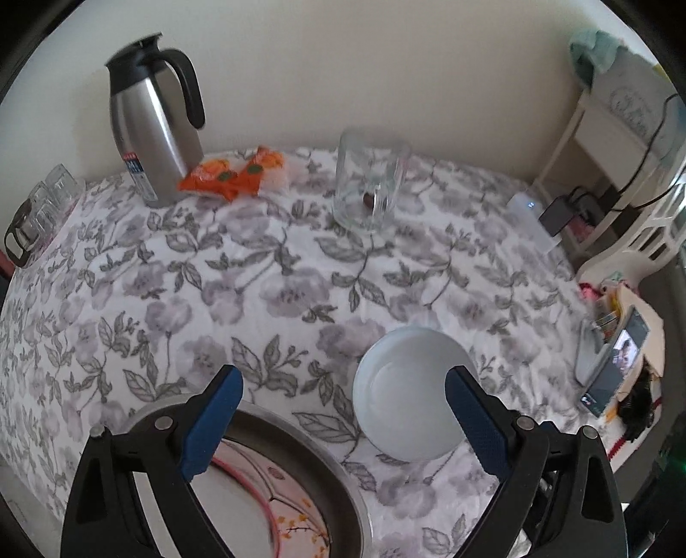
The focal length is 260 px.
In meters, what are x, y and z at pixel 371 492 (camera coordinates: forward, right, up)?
(0.196, 0.028, -0.185)

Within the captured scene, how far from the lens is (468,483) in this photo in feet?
0.65

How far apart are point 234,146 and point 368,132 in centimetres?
29.5

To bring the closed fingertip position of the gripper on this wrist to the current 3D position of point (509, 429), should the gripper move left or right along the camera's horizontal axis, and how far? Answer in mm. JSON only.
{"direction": "right", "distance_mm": 54}

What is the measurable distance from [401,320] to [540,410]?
21.9 cm

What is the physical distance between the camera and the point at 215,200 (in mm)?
339

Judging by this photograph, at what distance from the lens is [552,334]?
28.2 centimetres

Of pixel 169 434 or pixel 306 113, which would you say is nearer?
pixel 169 434

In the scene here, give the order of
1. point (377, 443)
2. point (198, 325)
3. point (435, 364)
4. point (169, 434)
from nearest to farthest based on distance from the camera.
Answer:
point (169, 434) < point (377, 443) < point (435, 364) < point (198, 325)

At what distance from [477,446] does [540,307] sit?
12.90 inches

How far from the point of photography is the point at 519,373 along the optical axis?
0.26 m

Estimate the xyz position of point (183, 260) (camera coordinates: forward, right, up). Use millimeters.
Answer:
(291, -201, 44)

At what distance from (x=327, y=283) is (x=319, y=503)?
0.715 feet

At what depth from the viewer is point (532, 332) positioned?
28.0cm

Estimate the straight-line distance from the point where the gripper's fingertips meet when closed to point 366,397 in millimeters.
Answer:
100

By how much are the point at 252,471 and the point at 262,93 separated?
19.95 inches

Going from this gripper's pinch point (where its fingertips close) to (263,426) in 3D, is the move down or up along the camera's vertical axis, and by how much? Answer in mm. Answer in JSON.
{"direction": "down", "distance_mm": 61}

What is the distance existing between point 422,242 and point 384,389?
0.20m

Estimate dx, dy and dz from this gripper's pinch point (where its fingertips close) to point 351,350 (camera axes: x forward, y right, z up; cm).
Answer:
(13.0, 1.0, -2.0)

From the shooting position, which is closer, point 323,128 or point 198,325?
point 198,325

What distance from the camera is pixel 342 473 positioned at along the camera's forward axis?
15.9 cm

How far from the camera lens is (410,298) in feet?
0.95

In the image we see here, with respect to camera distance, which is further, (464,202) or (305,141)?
(305,141)

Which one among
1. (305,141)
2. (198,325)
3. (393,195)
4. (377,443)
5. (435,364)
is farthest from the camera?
(305,141)

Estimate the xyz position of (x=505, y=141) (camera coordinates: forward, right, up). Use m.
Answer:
(0.396, 0.336, 0.316)

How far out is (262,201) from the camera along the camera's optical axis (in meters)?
0.34

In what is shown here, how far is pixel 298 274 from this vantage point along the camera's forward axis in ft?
0.96
